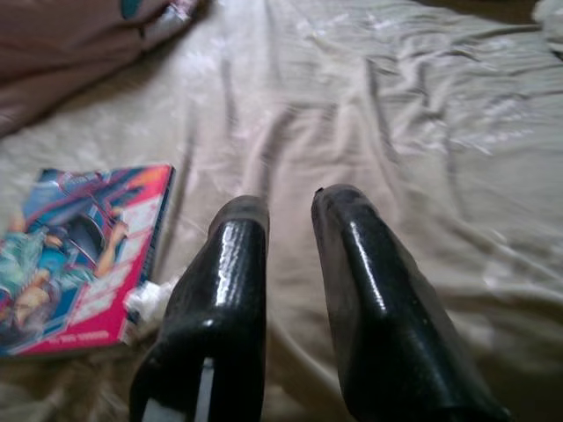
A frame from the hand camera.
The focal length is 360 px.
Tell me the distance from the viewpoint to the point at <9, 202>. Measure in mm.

390

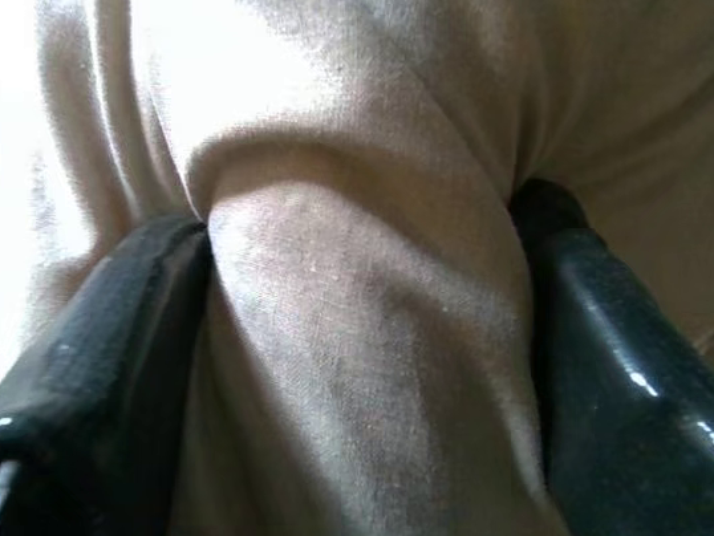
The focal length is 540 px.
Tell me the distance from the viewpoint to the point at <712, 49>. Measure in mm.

85

